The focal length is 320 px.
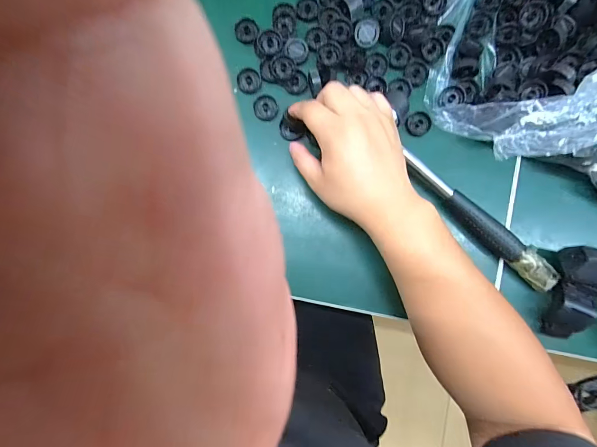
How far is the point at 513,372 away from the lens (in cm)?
26.5

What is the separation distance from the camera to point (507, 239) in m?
0.31

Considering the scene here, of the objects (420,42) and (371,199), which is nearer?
(371,199)

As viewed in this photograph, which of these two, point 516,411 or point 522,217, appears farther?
point 522,217

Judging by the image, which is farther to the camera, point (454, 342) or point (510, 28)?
point (510, 28)

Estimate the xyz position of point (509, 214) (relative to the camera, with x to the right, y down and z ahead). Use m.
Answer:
(0.222, -0.010, 0.336)

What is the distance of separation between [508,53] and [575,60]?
5.9 cm

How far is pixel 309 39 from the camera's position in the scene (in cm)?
33.7

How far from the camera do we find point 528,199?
333 millimetres

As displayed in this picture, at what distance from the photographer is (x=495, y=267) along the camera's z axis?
0.33 metres

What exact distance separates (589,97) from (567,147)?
0.05m

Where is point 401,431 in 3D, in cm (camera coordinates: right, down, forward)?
(15.8, 31.9, 49.0)

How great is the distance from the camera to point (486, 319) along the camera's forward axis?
0.27 meters

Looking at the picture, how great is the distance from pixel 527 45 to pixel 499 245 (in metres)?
0.21

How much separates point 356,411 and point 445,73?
438mm

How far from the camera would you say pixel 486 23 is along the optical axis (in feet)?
1.11

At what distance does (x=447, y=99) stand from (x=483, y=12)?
0.10 metres

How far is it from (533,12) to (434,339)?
0.35m

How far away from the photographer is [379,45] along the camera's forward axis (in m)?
0.33

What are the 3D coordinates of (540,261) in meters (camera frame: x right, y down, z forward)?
(0.237, 0.037, 0.313)

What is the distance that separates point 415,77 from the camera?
339 mm
